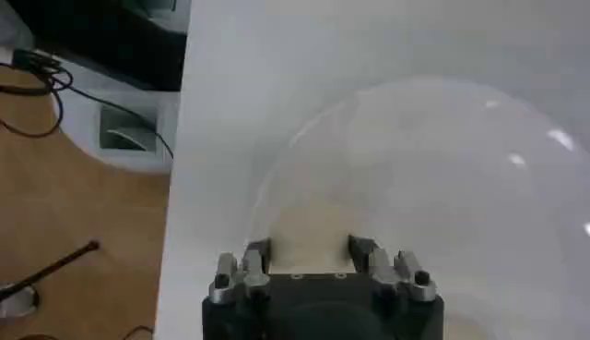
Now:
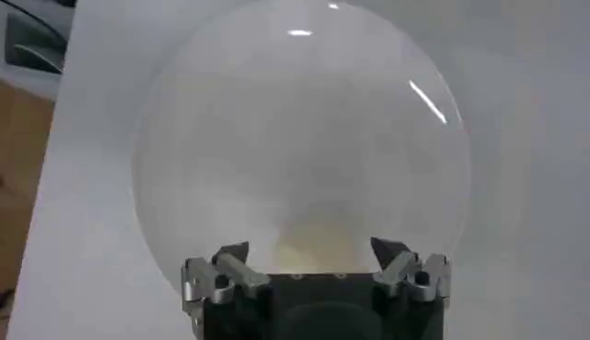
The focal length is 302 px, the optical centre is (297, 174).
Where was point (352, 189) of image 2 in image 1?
[481, 278]
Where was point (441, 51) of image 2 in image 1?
[562, 103]
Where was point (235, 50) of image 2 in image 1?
[335, 145]
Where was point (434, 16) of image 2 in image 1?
[547, 65]
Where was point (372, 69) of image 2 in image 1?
[485, 140]
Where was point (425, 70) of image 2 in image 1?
[552, 133]
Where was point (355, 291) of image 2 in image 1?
on the gripper
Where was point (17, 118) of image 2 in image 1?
[109, 190]
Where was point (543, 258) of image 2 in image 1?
out of view
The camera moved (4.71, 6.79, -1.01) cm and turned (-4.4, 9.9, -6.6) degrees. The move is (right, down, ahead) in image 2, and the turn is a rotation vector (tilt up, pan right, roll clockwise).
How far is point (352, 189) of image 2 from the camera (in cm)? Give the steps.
In image 1: (481, 278)
Lens distortion: small
Corrected for the turn = (481, 278) rotated by (4.4, -9.9, 6.6) degrees = (402, 261)
Disparity in y = 261 − 189 = 72 px
Pixels from centre = 261 − 174 = 87 px
Depth = (focal length × move down − pixels from centre × move ahead) ÷ disparity = (302 × 6.79 − 87 × (-1.01)) ÷ 72 = (2050.58 − (-87.87)) ÷ 72 = 2138.45 ÷ 72 = 29.7 cm
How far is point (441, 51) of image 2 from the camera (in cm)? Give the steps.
In image 1: (562, 103)
Lens distortion: small
Corrected for the turn = (562, 103) rotated by (4.4, -9.9, 6.6) degrees = (491, 114)
Disparity in y = 114 − 51 = 63 px
Pixels from centre = 114 − 174 = -60 px
Depth = (focal length × move down − pixels from centre × move ahead) ÷ disparity = (302 × 6.79 − (-60) × (-1.01)) ÷ 63 = (2050.58 − 60.6) ÷ 63 = 1989.98 ÷ 63 = 31.6 cm
